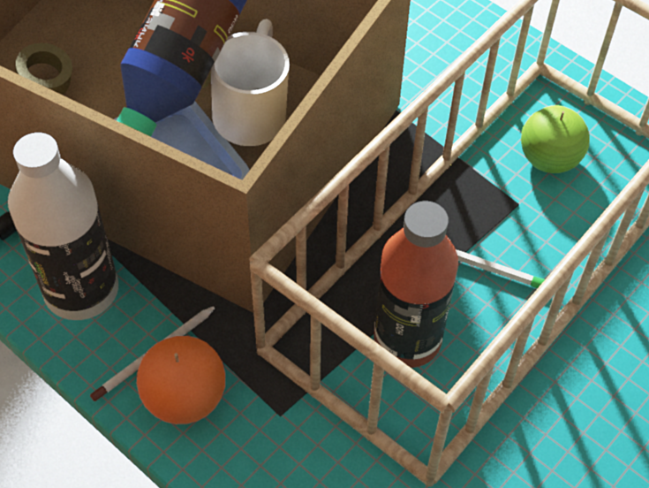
What distance is the bottle at (62, 231) from the camera at (centimeters)? Format: JSON
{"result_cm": 81.5}
depth from camera for the mug at (250, 72)
In centimeters, please. Format: JSON
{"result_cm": 99.2}
Camera-to-point at (138, 88) range (centimeters)? Format: JSON
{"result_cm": 88.2}
Estimate the distance between the camera and the point at (565, 273). In centimeters, please. Format: JSON
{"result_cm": 78.5}
The mug at (250, 72) to the bottle at (62, 231), how far (centimeters)? Format: JSON
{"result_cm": 26.0}
Range to the point at (647, 169) (centimeters)? Format: JSON
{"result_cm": 83.5}
Which one is closer to the lens, the point at (159, 351) or the point at (31, 33), in this image? Format: JSON
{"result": "point at (159, 351)"}
What's the z-distance of the point at (192, 154) from the camera (centimeters)? Format: JSON
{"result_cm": 100.6}
